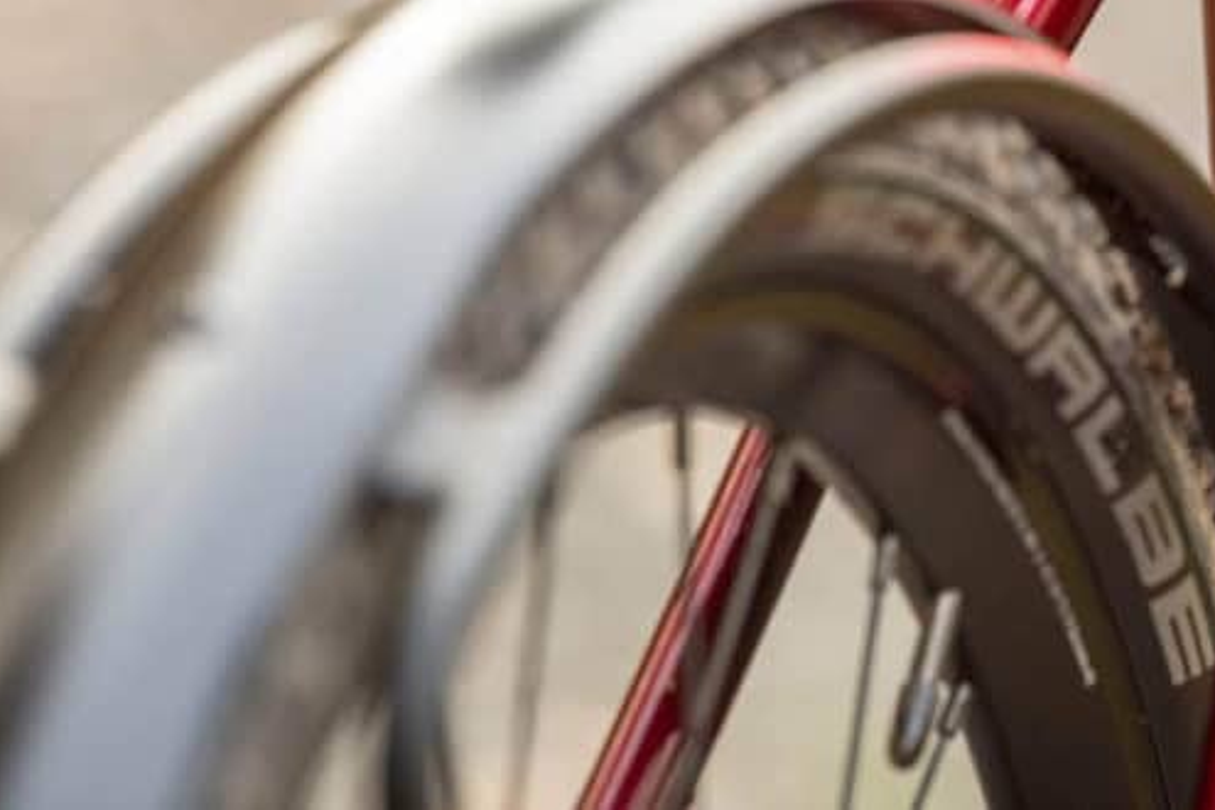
The z-distance from the camera to the bicycle spoke at <683, 553> is 0.883 m.
Out of the spot at <229, 551> and the spot at <1142, 254>, the one further from the camera is the spot at <1142, 254>.
The scene depth at the spot at <725, 87> is 0.754 m.
Measured from the camera, the spot at <1184, 536> is 0.851 m away.
